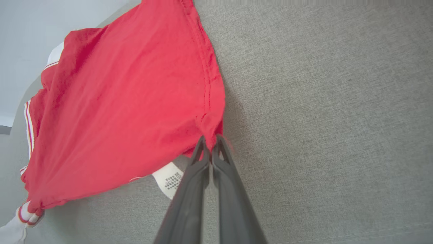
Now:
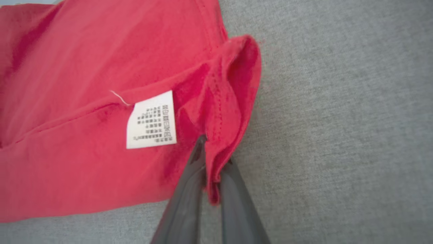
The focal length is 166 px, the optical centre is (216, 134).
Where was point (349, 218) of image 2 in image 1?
[263, 110]
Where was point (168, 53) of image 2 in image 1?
[172, 45]
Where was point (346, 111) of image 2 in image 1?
[261, 59]
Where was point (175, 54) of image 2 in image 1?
[176, 45]
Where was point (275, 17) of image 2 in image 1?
[228, 19]
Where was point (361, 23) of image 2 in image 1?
[270, 15]
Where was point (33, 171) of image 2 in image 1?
[94, 123]
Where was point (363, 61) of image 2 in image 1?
[269, 33]
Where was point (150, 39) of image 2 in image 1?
[162, 39]
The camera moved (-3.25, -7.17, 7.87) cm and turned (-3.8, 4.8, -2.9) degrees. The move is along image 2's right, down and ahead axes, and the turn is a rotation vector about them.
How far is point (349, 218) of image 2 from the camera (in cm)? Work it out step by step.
Match in image 1: (263, 110)
Lens distortion: too large to triangulate
Depth by eye ≈ 7.8 cm
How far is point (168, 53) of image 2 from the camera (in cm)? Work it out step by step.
Match in image 1: (172, 45)
Lens distortion: small
Without the rotation = (172, 45) rotated by (3.8, -4.8, 2.9) degrees = (160, 25)
Parallax in y = 25 − 53 = -28 px
Pixels from centre = 25 − 134 = -109 px
Depth = (focal length × move down − pixels from centre × move ahead) / parallax = (166 × (-7.17) − (-109) × 7.87) / (-28) = (-1190.22 − (-857.83)) / (-28) = -332.39 / (-28) = 11.9 cm
